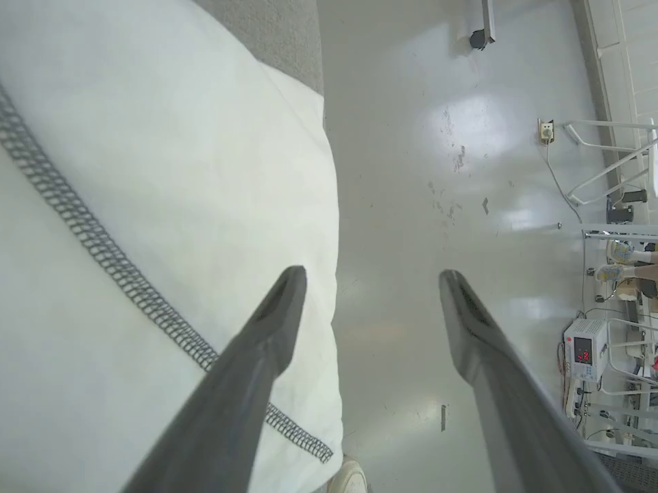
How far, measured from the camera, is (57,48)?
114 millimetres

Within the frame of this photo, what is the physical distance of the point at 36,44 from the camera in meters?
0.111

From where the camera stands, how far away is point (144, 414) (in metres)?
0.133

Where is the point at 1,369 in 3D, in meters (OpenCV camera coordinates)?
(-0.100, 0.037, 0.107)

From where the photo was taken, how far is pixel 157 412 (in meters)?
0.136

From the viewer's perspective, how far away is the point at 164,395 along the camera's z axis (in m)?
0.137

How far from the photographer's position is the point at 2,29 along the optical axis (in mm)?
108

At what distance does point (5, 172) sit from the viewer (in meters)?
0.107

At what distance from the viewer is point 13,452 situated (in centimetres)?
10.8

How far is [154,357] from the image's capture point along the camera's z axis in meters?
0.135
